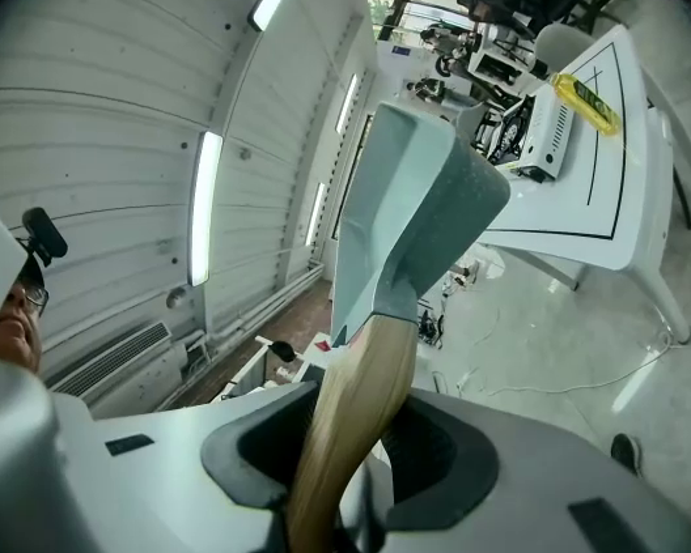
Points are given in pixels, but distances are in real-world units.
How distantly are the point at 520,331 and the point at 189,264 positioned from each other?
2579mm

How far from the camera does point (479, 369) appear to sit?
54.56 inches

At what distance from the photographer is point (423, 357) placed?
2.533 meters

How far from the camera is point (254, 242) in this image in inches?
110.20

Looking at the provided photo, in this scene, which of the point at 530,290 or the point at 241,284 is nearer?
the point at 530,290

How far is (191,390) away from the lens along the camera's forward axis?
161.5cm

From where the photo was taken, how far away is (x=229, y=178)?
6.200 feet

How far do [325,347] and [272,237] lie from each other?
2.127m

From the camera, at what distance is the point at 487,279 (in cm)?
180.1

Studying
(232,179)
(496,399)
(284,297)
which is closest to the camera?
(496,399)

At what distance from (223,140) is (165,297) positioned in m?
1.512

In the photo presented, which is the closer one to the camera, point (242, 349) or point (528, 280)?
point (528, 280)

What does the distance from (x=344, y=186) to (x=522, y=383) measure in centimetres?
501.9

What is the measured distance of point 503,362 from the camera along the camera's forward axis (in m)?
1.147

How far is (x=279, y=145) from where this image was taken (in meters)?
2.463

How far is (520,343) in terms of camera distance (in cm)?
105.5

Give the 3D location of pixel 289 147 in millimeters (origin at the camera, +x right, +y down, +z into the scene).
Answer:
(-851, -1992, 2704)

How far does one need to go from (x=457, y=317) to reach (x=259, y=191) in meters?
3.035

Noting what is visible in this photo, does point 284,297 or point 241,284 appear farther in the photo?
point 284,297

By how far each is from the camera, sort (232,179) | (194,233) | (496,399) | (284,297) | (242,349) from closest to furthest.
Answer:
1. (496,399)
2. (194,233)
3. (232,179)
4. (242,349)
5. (284,297)

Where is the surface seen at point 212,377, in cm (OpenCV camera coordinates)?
(-154.6, 114.3, 187.4)

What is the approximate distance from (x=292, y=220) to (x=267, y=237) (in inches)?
25.23

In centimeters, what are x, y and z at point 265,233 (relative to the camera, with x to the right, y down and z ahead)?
(-127.0, -69.1, 298.9)
